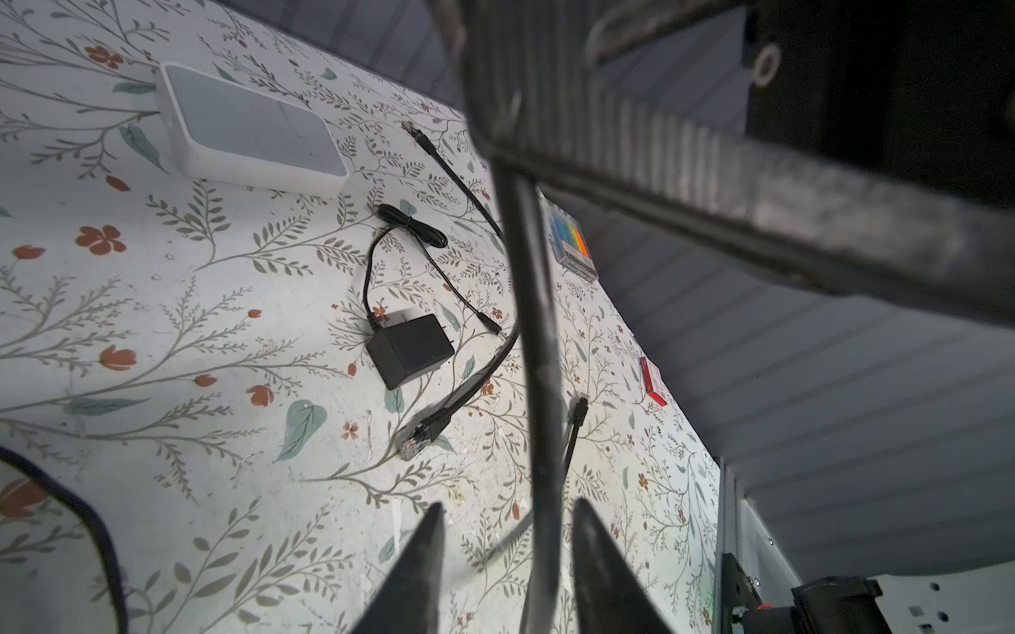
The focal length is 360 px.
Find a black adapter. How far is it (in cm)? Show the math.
Pixel: (410, 348)
Edge pixels: (375, 364), (443, 330)
Apparent size = √((443 - 375)² + (364 - 330)²) = 76 px
Actual size ≈ 5.2 cm
Depth = focal length × actual size / apparent size = 360 × 5.2 / 76 = 24.6 cm
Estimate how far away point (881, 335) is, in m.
0.505
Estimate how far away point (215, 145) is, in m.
0.216
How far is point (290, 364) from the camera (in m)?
0.205
